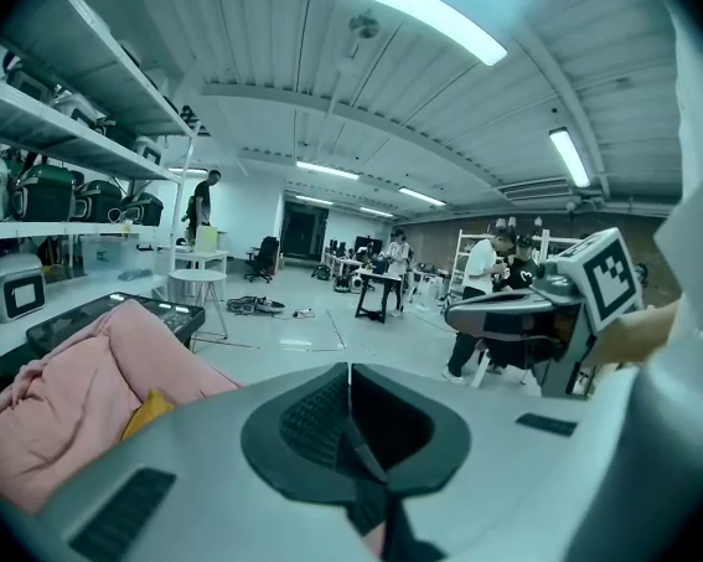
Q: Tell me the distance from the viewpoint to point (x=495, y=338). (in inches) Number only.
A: 6.1
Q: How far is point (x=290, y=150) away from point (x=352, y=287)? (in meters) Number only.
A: 3.555
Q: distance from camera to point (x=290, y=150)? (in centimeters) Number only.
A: 333.9
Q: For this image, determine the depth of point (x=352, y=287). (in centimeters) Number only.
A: 487.0
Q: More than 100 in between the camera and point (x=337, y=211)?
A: yes
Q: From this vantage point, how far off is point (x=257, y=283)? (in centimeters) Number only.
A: 406.7
